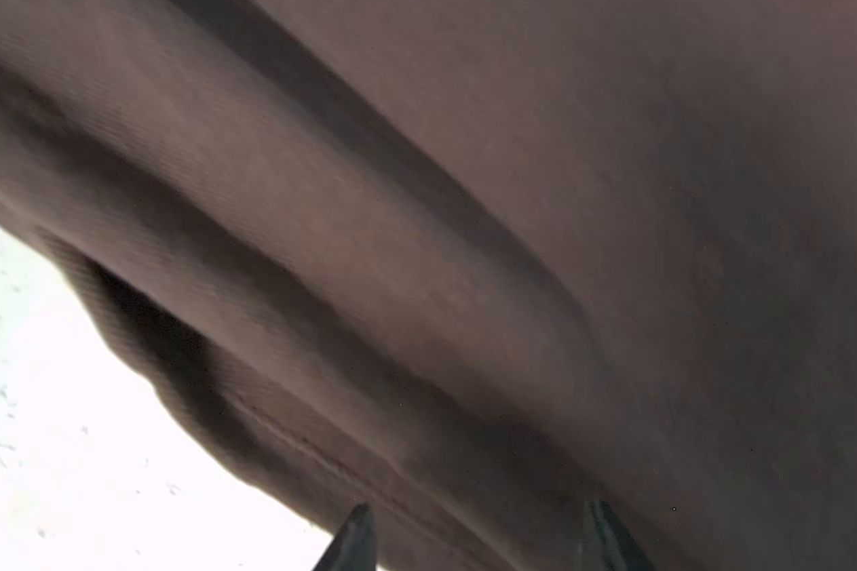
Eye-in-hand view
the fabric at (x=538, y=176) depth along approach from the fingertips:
0.065 metres
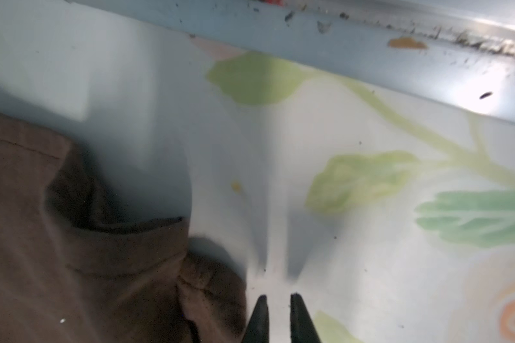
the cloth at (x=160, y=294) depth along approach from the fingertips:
0.009 metres
